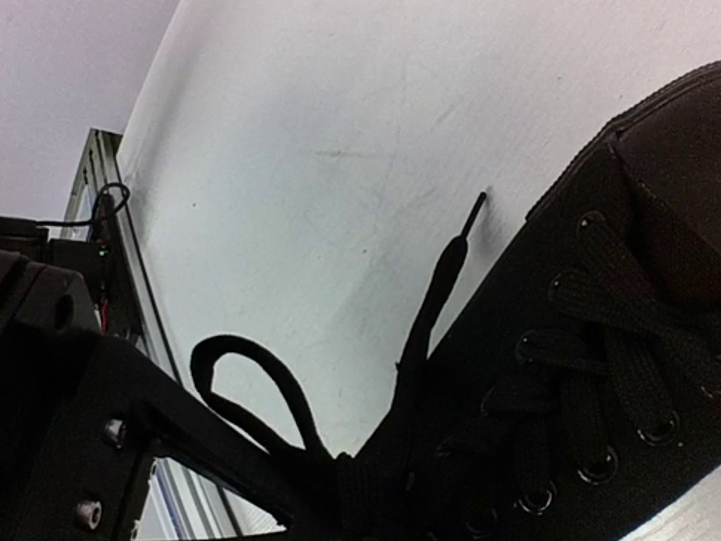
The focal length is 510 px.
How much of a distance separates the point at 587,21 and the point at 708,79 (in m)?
0.07

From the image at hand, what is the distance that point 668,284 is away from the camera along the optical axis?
0.10 meters

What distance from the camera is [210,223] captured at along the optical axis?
0.34 meters

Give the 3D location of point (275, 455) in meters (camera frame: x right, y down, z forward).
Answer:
(-0.022, 0.047, 0.123)

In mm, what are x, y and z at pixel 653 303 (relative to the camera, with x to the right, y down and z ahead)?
(62, 6, 96)

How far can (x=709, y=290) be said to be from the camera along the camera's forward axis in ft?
0.29

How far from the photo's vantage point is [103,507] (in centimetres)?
9.7

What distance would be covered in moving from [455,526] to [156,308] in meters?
0.35

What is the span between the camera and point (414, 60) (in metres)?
0.22

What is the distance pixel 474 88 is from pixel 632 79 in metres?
0.06

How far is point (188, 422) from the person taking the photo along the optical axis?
11.7 cm

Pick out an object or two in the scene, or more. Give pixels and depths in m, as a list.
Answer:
- knot (359, 479): 0.125 m
- shoe (694, 193): 0.095 m

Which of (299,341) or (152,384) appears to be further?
(299,341)

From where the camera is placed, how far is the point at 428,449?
0.430 ft

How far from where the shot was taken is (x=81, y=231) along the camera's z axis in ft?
1.73

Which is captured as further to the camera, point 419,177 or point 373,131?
point 373,131

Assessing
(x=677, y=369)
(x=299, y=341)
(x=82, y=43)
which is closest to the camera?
(x=677, y=369)

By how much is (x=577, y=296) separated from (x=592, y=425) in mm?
30
